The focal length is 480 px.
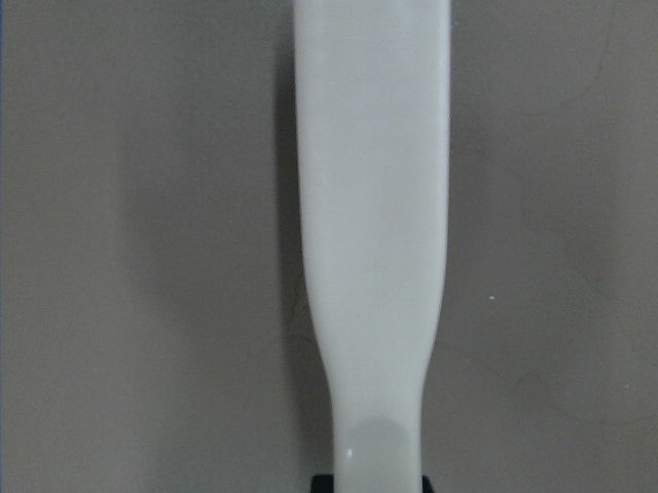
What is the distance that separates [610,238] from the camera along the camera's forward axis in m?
0.195

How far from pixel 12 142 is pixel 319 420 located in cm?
16.2

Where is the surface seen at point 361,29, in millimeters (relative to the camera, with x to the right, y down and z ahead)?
(8, -53, 116)

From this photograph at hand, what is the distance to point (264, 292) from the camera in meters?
0.190

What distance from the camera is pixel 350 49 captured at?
11.7 centimetres

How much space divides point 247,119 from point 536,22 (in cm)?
11.8

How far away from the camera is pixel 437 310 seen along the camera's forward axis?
5.14 inches

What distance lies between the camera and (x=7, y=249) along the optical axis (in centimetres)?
18.3

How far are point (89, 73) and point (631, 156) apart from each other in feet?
0.702

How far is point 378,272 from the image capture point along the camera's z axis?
123mm

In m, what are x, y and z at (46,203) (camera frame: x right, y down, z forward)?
(-0.109, -0.016, 0.182)

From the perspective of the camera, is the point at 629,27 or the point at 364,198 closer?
the point at 364,198

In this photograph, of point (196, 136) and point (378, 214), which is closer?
point (378, 214)

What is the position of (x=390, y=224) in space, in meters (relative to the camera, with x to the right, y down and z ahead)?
(0.015, -0.005, 0.122)

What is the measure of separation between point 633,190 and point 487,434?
0.386 feet

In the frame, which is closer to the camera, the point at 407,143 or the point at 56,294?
the point at 407,143

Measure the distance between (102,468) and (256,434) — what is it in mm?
64

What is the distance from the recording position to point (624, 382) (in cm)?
20.2

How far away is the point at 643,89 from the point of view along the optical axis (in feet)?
0.618

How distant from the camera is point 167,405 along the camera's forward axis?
0.633 feet
